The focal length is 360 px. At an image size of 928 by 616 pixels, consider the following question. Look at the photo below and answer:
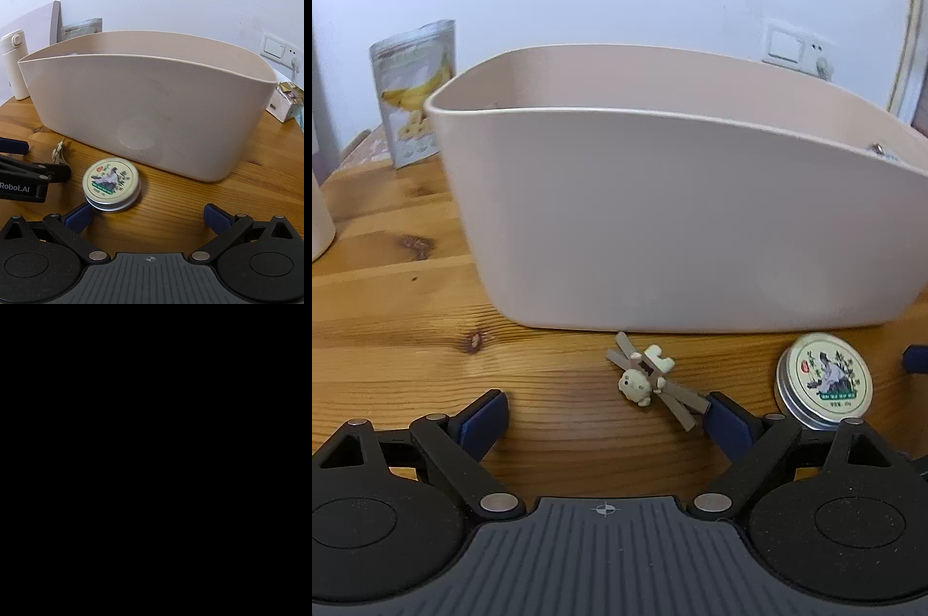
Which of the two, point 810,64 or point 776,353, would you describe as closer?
point 776,353

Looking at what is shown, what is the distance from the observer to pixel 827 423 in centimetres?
13.9

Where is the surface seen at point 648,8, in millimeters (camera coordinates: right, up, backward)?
(52, 477, -431)

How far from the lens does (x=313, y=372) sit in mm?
155

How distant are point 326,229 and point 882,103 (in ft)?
3.381

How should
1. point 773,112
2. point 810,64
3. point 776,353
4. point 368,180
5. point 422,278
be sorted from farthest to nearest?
point 810,64, point 368,180, point 773,112, point 422,278, point 776,353

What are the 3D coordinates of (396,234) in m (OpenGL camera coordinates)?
(-0.177, 0.060, -0.244)

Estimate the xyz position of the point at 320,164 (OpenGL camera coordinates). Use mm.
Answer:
(-499, 244, -415)

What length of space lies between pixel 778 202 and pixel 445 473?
0.127m

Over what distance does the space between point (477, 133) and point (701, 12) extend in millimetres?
586

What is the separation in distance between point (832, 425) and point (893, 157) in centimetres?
21.5

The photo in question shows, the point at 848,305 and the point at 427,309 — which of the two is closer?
the point at 848,305

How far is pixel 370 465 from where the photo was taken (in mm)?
62

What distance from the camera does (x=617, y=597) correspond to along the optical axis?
0.128ft

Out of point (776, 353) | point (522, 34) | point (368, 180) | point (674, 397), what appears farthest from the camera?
point (522, 34)

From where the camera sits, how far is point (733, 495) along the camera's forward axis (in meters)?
0.063

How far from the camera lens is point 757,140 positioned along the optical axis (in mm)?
95

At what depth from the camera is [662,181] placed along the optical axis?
0.109 metres

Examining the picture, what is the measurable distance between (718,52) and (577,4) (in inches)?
9.94

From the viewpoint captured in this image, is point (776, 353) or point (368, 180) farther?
point (368, 180)

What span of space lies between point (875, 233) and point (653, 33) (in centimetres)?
54.0

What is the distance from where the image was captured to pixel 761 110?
0.265 metres

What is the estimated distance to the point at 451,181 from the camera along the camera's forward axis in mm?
120
